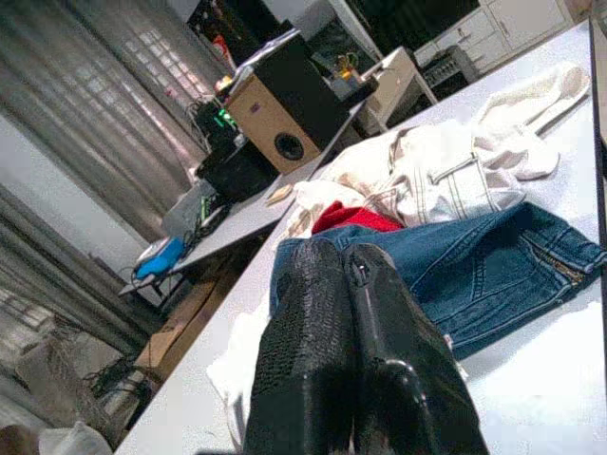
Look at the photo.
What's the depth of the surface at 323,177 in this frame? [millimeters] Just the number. 734
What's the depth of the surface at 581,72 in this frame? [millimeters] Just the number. 473
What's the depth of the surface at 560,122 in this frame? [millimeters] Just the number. 472
